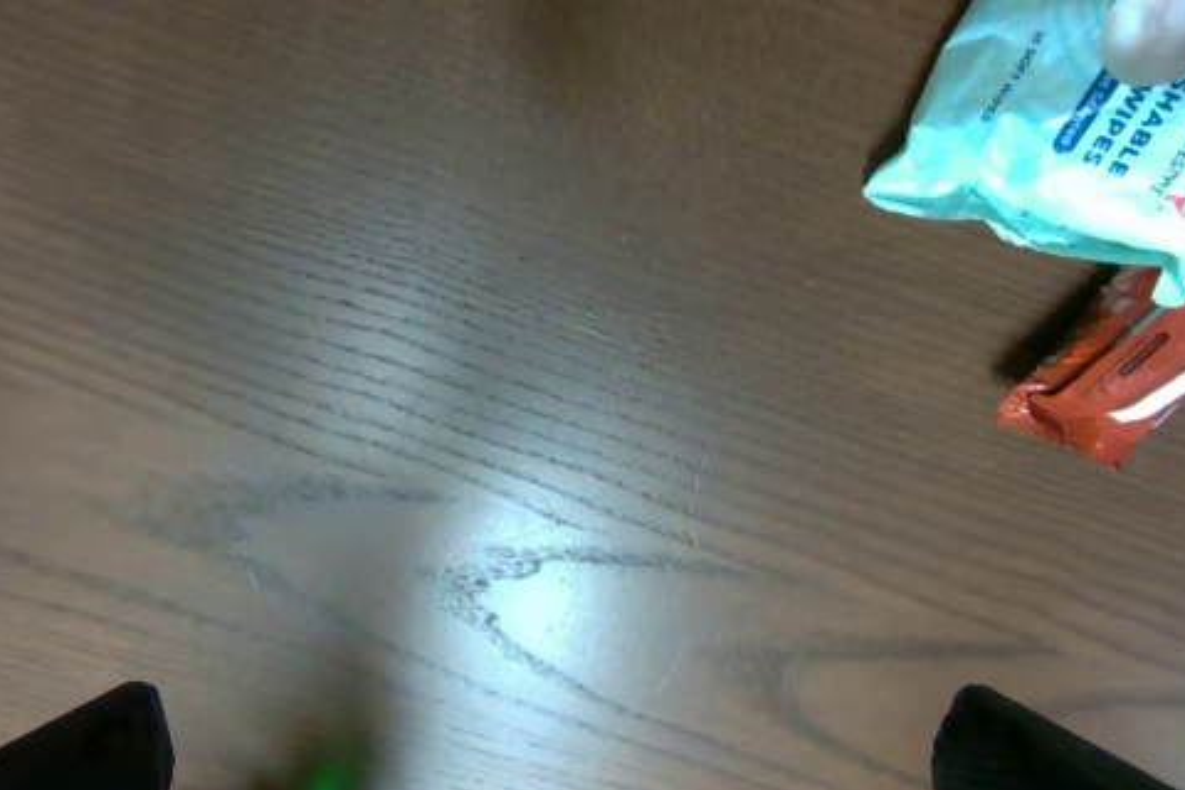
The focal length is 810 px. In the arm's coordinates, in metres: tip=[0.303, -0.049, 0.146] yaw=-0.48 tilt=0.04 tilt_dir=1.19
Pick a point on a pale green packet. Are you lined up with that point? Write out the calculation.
Pale green packet: pixel (1094, 164)
Spot straight below the gripper: (549, 342)
Error right in the picture ~ 0.126 m
Error up in the picture ~ 0.057 m
Picture right, in the arm's axes = (cos(yaw), sin(yaw)) = (cos(-0.48), sin(-0.48)) = (0.887, -0.462)
Picture up, in the arm's axes = (-sin(yaw), cos(yaw)) = (0.462, 0.887)
Move = error right * picture right + error up * picture up = 0.126 * (0.887, -0.462) + 0.057 * (0.462, 0.887) = (0.138, -0.008) m
Target = tip + move = (0.303, -0.049) + (0.138, -0.008) = (0.441, -0.057) m
Length of the move = sqrt(0.138**2 + (-0.008)**2) = 0.138 m
Lined up (within 0.02 m)? 0.138 >= 0.02, so no
